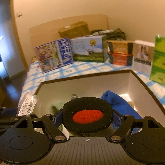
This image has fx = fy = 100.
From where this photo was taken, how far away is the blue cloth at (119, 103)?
Approximately 9.7 in
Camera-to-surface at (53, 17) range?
Approximately 47.1 in
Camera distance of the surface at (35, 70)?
Approximately 33.0 in
